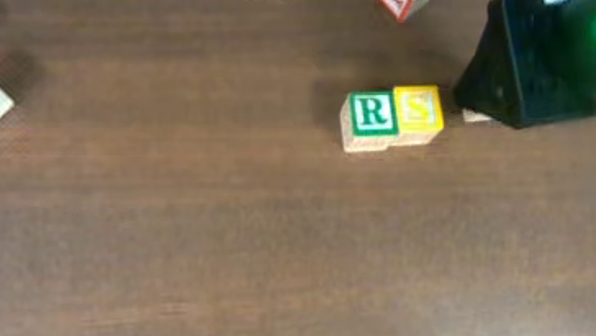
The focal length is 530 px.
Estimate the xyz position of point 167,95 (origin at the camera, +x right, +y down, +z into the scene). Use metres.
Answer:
(-0.084, -0.047, 0.359)

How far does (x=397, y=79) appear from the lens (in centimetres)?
38.0

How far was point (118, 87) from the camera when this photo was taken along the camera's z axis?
0.358 meters

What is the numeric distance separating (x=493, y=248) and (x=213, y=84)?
22.0 cm

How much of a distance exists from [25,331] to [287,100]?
21.1 cm

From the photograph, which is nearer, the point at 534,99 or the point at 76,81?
the point at 534,99

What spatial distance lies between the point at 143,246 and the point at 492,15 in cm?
24.0

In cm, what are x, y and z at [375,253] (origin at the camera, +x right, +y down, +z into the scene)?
(5.1, 5.6, 34.4)

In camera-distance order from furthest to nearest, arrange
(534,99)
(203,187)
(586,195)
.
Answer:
1. (586,195)
2. (203,187)
3. (534,99)

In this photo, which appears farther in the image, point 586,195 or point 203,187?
point 586,195

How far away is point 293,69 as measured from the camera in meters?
0.374

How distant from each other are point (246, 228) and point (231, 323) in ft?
0.193

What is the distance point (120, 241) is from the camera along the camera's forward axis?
331mm

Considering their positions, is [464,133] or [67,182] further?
[464,133]

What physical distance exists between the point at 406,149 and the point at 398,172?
1.8cm

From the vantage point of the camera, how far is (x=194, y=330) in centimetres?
32.0

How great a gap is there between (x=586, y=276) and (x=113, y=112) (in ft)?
1.110

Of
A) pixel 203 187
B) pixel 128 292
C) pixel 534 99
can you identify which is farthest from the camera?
pixel 203 187

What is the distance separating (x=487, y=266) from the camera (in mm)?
349

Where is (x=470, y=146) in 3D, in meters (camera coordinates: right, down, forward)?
(0.124, -0.015, 0.371)

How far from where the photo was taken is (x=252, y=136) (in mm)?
357

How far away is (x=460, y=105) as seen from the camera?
0.360 meters

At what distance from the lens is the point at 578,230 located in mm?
362
